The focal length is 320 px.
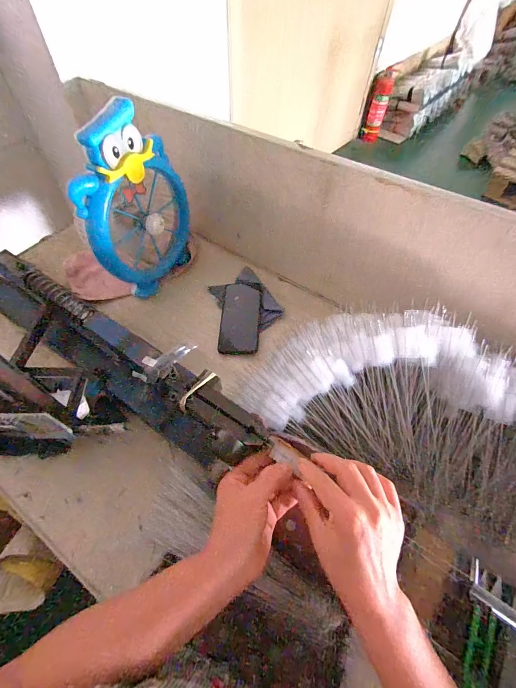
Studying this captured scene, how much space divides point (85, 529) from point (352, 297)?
59.0cm

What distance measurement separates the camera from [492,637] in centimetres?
34.2

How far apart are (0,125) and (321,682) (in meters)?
1.284

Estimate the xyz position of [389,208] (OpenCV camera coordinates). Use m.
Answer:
(0.204, -0.210, 0.491)

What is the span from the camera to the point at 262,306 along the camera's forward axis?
636 mm

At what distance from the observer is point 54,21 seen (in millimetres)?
621

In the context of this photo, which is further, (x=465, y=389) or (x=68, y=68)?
(x=68, y=68)

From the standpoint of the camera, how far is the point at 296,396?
0.447m

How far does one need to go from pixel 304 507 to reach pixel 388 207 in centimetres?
44.3

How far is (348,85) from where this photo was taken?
2.165 meters

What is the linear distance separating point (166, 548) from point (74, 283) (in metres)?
0.547

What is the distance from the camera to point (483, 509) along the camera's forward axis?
0.434 m

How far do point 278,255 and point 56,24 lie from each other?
2.051 feet

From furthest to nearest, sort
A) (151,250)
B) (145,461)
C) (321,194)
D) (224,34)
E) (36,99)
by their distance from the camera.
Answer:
(224,34) > (36,99) > (151,250) > (321,194) > (145,461)

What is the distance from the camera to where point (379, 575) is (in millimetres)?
260

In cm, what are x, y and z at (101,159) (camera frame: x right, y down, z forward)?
(-23.5, -27.7, 47.6)

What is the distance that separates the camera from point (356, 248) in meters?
0.574

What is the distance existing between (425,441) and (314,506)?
0.239 metres

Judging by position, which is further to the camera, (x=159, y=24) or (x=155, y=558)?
(x=159, y=24)

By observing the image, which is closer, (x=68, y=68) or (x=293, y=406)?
(x=293, y=406)

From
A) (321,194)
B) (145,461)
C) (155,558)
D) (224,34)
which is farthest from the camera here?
(224,34)

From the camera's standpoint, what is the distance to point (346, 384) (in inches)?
17.04

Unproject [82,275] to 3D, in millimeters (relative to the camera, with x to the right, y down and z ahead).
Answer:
(-384, -150, 695)
